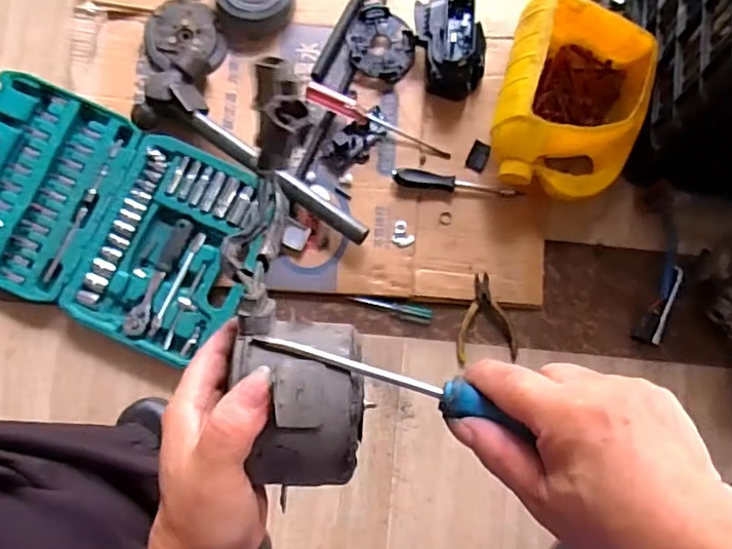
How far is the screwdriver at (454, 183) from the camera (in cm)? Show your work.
Edges: (391, 176), (518, 194)
Actual size across the line of sight ≈ 16.5 cm
Apparent size = √((518 − 391)² + (194 − 176)²) = 128 px
Focal length ≈ 590 px
Depth = focal length × actual size ÷ apparent size = 590 × 16.5 ÷ 128 = 76.1 cm
